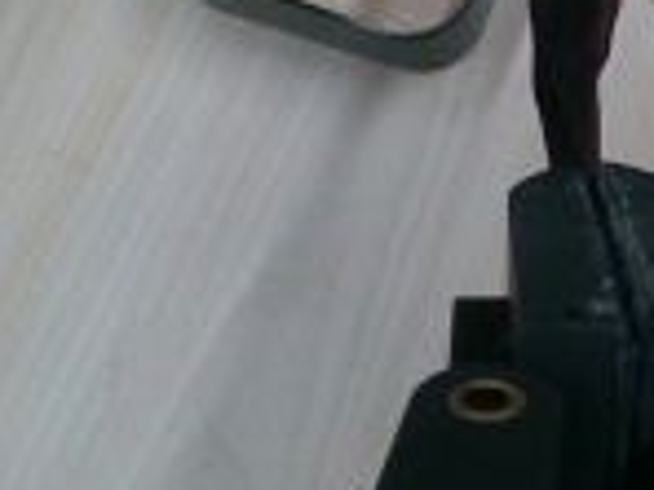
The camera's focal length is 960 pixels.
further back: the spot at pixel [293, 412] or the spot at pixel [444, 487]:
The spot at pixel [293, 412].
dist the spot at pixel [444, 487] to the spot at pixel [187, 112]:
243 mm.
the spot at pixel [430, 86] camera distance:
281 mm.
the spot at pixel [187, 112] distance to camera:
298 mm.
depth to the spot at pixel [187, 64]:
300 mm.
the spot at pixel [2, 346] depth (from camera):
300 mm.
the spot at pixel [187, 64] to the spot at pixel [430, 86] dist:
75 mm.
